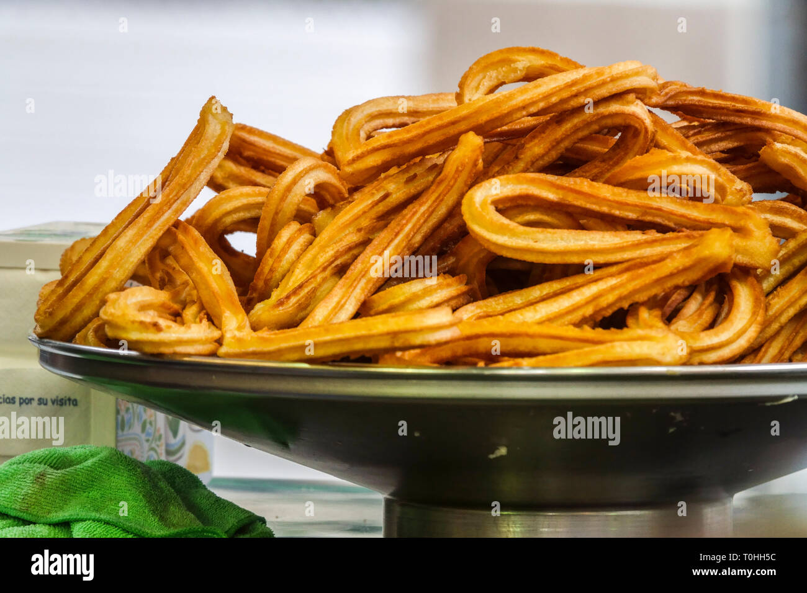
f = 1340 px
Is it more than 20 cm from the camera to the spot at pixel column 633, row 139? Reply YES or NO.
YES
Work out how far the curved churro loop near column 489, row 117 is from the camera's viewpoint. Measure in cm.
~55 cm
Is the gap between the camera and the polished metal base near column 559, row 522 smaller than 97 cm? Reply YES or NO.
YES
